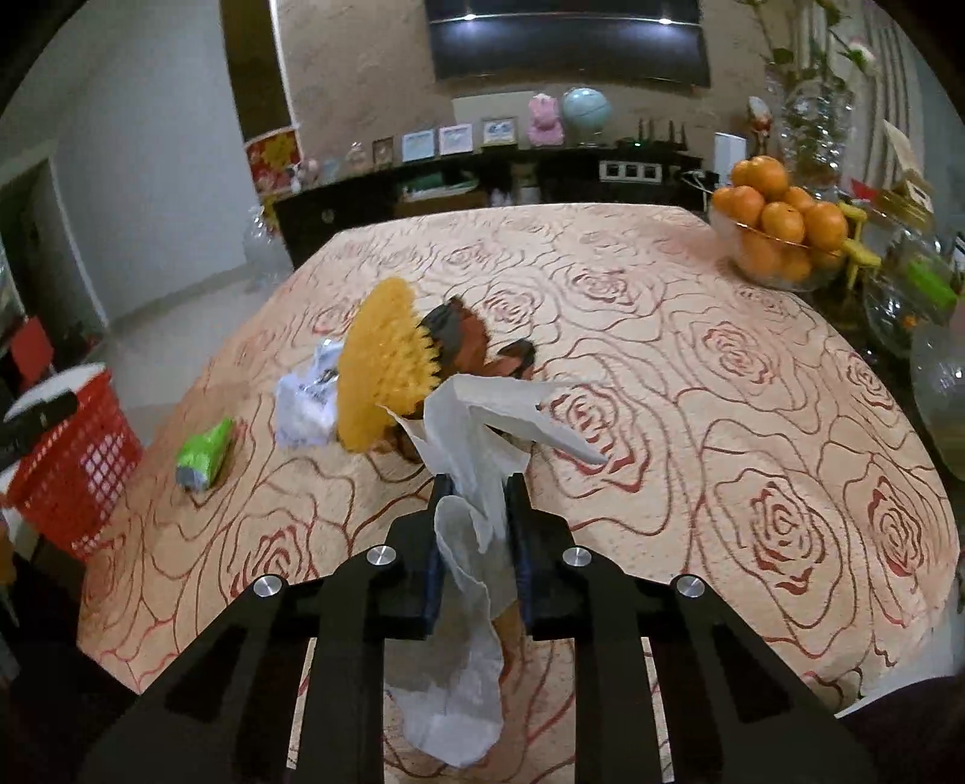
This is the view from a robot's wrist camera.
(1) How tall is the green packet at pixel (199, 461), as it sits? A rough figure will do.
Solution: 1 inch
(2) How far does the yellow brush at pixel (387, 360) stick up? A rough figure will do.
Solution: 3 inches
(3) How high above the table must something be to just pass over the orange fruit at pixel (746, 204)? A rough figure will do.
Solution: 4 inches
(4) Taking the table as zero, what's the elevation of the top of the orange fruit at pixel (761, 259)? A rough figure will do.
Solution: 2 inches
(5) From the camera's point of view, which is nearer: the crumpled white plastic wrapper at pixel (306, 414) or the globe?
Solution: the crumpled white plastic wrapper
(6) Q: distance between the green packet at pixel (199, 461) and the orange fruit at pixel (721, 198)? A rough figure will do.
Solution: 21 inches
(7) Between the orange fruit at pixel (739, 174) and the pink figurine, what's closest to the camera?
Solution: the orange fruit
